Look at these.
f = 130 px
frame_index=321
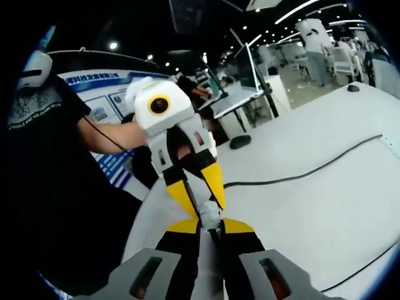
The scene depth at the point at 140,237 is 0.21 metres.
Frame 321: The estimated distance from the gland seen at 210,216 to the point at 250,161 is 0.35 metres.
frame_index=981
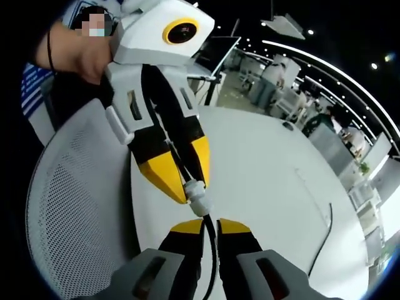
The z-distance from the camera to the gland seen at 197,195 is 0.11 metres.
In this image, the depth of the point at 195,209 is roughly 0.11 metres.
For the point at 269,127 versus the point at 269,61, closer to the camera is the point at 269,127.
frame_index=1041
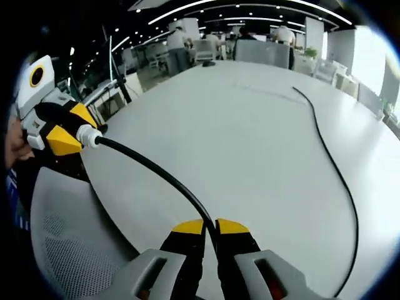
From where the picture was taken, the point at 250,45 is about 0.76 metres away.
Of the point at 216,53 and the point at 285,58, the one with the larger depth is the point at 216,53.
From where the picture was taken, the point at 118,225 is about 0.18 metres away.
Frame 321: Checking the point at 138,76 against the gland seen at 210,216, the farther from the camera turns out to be the point at 138,76.
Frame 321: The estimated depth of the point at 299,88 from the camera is 2.49 metres.
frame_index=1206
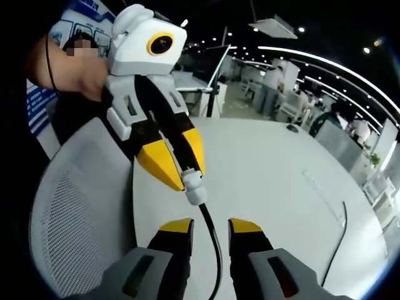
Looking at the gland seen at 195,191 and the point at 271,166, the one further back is the point at 271,166.
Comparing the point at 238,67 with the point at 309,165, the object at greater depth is the point at 238,67.
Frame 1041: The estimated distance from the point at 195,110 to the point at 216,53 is 2.95 metres.
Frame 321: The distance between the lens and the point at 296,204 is 0.23 metres.
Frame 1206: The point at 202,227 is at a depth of 0.23 metres.
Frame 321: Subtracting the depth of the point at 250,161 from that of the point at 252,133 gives 0.15 metres.
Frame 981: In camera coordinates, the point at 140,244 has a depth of 0.17 metres.
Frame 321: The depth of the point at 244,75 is 0.63 metres.
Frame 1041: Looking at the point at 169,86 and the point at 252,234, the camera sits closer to the point at 252,234.
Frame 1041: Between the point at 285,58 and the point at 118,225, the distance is 1.29 metres.
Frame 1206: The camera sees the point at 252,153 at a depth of 0.47 metres.
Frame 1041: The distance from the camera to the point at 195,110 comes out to 0.38 metres.
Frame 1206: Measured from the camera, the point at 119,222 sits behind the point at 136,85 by 0.08 metres.
